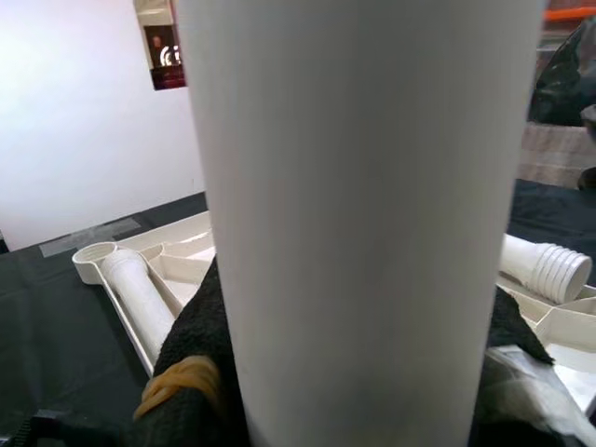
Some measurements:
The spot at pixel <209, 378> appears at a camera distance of 60 mm.
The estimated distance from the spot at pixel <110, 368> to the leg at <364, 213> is 394 mm.
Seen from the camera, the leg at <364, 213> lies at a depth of 47 mm.
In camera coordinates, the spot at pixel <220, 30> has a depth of 44 mm.
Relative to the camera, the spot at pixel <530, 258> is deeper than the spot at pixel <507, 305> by 301 mm.
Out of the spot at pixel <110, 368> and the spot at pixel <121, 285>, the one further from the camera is the spot at pixel <121, 285>.
